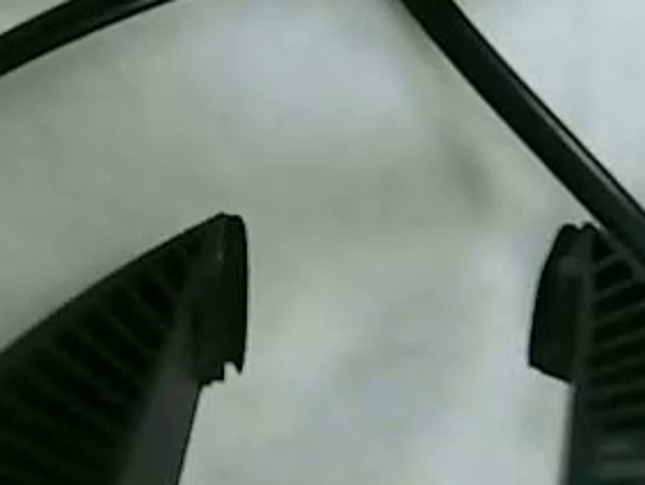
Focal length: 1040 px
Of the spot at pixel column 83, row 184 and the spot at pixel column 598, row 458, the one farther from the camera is the spot at pixel column 83, row 184.
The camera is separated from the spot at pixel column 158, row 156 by 13 centimetres.
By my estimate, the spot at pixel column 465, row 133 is 14 centimetres from the camera.
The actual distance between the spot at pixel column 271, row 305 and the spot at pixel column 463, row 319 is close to 3 centimetres.
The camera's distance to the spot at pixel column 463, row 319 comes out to 14 centimetres.
